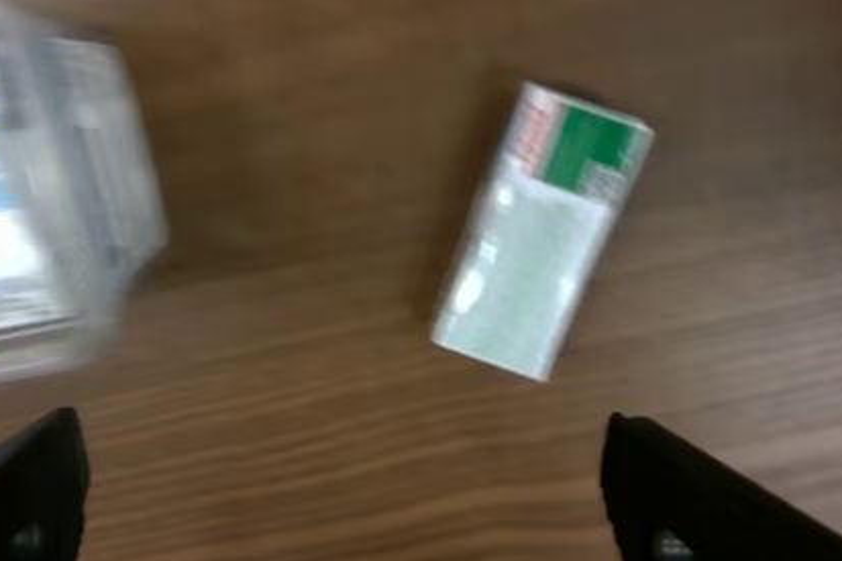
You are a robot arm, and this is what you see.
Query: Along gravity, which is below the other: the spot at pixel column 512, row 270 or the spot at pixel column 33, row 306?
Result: spot at pixel column 512, row 270
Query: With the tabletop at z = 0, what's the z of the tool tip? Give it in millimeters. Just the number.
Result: 215
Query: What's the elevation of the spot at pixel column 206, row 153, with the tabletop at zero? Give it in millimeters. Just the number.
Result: 0
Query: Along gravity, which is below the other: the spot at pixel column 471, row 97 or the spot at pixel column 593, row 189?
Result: spot at pixel column 471, row 97
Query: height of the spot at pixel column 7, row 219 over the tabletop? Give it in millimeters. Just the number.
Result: 72
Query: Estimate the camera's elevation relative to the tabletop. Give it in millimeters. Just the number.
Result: 300
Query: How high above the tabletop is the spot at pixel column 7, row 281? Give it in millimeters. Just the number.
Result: 69
